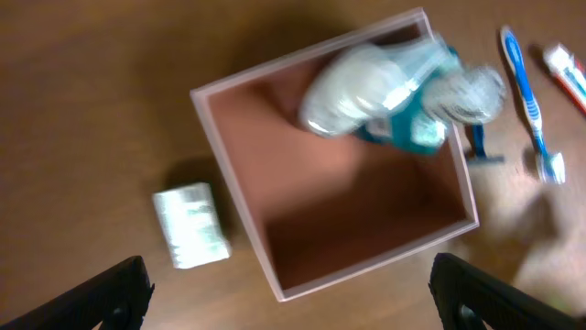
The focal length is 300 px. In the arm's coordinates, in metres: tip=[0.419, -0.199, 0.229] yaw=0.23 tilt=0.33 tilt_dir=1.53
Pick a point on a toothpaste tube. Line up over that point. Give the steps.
Toothpaste tube: pixel (566, 68)
Spot straight below the gripper: (274, 167)
Offset right in the picture: about 0.321 m
Offset up in the picture: about 0.113 m
Picture right, in the arm's axes = (cos(yaw), sin(yaw)) = (cos(0.23), sin(0.23)) = (0.974, 0.228)
Picture up, in the arm's axes = (-sin(yaw), cos(yaw)) = (-0.228, 0.974)
Move = offset right * picture right + offset up * picture up = 0.321 * (0.974, 0.228) + 0.113 * (-0.228, 0.974) = (0.287, 0.183) m
New position = tip + move = (0.419, -0.199) + (0.287, 0.183) = (0.706, -0.016) m
Length of the move = sqrt(0.287^2 + 0.183^2) = 0.340 m
Lined up before moving (within 0.02 m)? 0.340 >= 0.02, so no
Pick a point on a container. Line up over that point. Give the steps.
Container: pixel (349, 203)
Spot straight below the gripper: (274, 167)
Offset right in the picture: about 0.087 m
Offset up in the picture: about -0.042 m
Picture right, in the arm's axes = (cos(yaw), sin(yaw)) = (cos(0.23), sin(0.23)) = (0.974, 0.228)
Picture up, in the arm's axes = (-sin(yaw), cos(yaw)) = (-0.228, 0.974)
Move = offset right * picture right + offset up * picture up = 0.087 * (0.974, 0.228) + (-0.042) * (-0.228, 0.974) = (0.094, -0.021) m
New position = tip + move = (0.419, -0.199) + (0.094, -0.021) = (0.513, -0.220) m
Length of the move = sqrt(0.094^2 + (-0.021)^2) = 0.096 m
Lined up before moving (within 0.02 m)? 0.096 >= 0.02, so no
